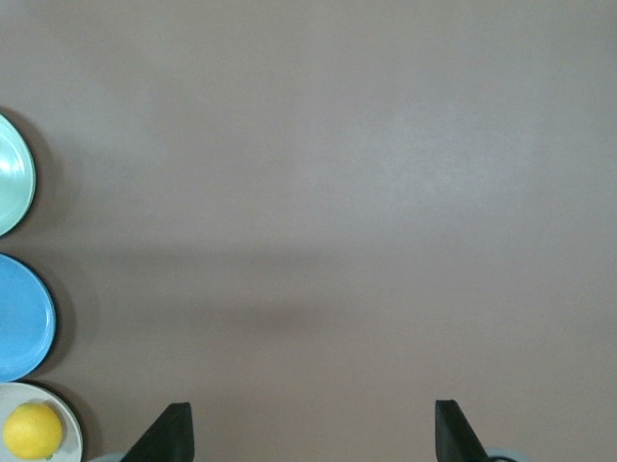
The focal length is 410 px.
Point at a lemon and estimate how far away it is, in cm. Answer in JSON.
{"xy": [33, 428], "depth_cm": 57.8}
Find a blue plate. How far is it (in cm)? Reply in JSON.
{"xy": [26, 303], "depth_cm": 59.7}
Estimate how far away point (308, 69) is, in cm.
56.0
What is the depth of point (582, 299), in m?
0.59
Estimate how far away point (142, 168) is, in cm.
58.2
